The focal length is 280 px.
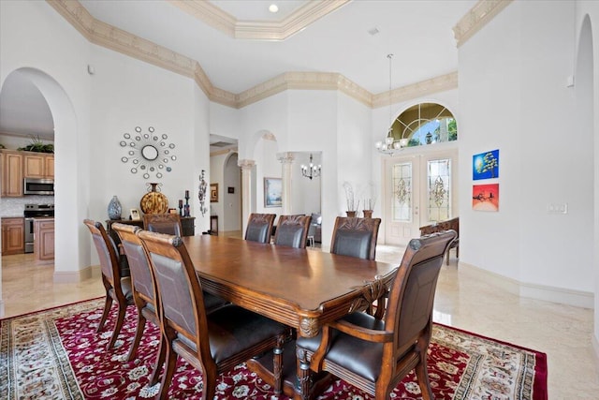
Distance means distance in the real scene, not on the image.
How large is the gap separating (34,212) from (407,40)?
8937 mm

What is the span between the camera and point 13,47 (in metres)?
2.87

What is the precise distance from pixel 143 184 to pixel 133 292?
3.14 metres

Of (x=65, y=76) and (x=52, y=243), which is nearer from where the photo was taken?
(x=65, y=76)

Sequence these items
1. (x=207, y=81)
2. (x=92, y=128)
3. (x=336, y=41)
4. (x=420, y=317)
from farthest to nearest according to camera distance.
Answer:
(x=207, y=81) → (x=336, y=41) → (x=92, y=128) → (x=420, y=317)

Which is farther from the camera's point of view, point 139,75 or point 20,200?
point 20,200

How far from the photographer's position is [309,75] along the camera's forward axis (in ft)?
19.7

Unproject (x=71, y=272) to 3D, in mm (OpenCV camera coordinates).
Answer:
(-3159, 999, 3871)

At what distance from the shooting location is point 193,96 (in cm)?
529

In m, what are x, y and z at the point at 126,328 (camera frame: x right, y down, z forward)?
(-1.57, 1.16, 2.53)

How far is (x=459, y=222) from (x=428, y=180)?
2023 mm

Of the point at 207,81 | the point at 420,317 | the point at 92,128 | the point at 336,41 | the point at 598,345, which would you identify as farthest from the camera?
the point at 207,81

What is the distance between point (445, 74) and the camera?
6.07 m

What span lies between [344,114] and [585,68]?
13.1 ft

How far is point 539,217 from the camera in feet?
10.6

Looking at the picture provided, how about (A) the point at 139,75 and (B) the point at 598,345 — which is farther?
(A) the point at 139,75

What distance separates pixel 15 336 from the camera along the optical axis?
2.37 meters

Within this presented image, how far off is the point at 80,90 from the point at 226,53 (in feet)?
7.84

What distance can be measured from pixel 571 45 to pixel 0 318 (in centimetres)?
651

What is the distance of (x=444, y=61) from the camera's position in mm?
5535

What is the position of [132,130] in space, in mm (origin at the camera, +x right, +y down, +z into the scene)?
(-2692, -1116, 4500)

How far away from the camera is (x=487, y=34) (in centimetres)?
391

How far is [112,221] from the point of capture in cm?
406
